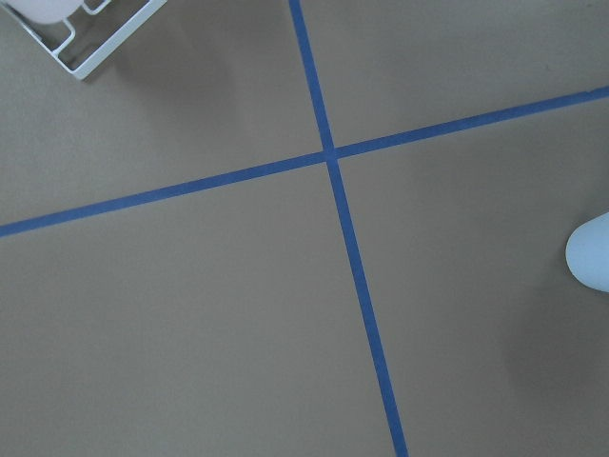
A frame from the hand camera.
Q1. Estimate how far from the lens the spot at pixel (70,369) is. Reply in plain English.
A1. The distance from the camera to the spot at pixel (70,369) comes out to 15.0 inches.

Q2. Estimate the distance from the camera to the spot at pixel (220,352). Reply in plain English.
A2. The distance from the camera to the spot at pixel (220,352) is 14.9 inches.

Q3. How far from the camera would you say the spot at pixel (380,238) is? Reply in plain English.
A3. Looking through the camera, the spot at pixel (380,238) is about 15.1 inches away.

Q4. Say how far the spot at pixel (70,369) is from the spot at pixel (68,291). Reply in plain English.
A4. The actual distance between the spot at pixel (70,369) and the spot at pixel (68,291) is close to 2.6 inches.

Q5. Camera-to-spot at pixel (290,189) range? Reply in plain English.
A5. Measured from the camera, the spot at pixel (290,189) is 15.3 inches away.

Q6. How far off is the spot at pixel (138,185) from whoever took this picture? Reply in plain English.
A6. The distance from the camera to the spot at pixel (138,185) is 15.5 inches.

